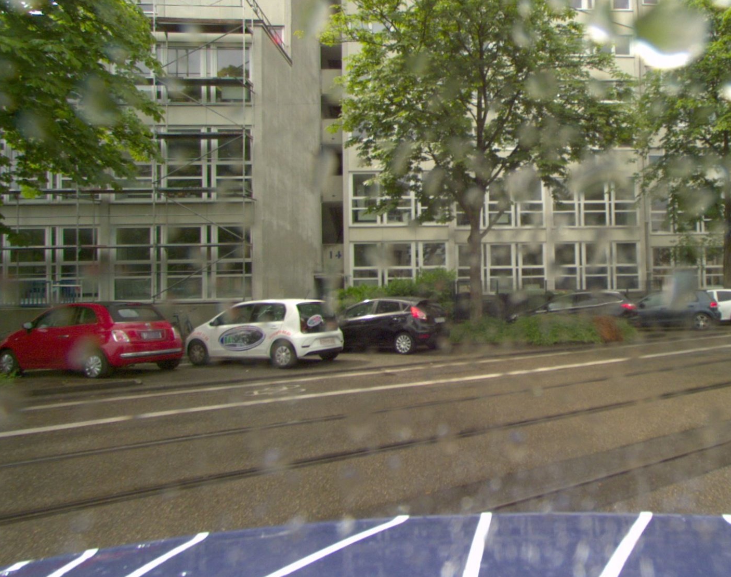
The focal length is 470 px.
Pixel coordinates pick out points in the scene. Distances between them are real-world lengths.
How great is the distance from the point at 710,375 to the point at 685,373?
1.43 ft

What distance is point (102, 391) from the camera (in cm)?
938

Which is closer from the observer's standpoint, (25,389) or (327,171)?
(25,389)

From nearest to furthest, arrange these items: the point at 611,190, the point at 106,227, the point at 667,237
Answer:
the point at 106,227 < the point at 611,190 < the point at 667,237

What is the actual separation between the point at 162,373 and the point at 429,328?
5.75m

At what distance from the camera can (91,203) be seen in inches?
790

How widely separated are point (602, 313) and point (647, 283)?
43.5ft

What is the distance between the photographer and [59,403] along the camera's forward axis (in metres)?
9.02

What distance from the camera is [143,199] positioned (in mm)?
20479

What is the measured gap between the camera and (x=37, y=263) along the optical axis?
2488 centimetres

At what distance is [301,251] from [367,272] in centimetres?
629

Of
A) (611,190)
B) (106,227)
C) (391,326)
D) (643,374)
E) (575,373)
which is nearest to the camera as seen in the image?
(643,374)

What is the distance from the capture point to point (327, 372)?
10815mm

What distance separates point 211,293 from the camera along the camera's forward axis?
64.1 feet

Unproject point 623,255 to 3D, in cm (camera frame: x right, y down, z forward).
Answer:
(1619, -207, 2695)

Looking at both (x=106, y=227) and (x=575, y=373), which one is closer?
(x=575, y=373)

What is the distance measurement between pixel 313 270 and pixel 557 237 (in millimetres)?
13302

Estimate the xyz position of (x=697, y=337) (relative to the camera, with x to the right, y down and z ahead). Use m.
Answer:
(10.63, 1.62, 13.18)

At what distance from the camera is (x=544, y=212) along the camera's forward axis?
25288mm

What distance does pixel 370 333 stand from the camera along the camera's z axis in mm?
12403

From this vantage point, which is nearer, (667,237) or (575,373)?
(575,373)

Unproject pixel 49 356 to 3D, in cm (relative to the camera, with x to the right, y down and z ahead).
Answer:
(-570, 126, 1081)

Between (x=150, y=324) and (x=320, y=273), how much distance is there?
50.8ft
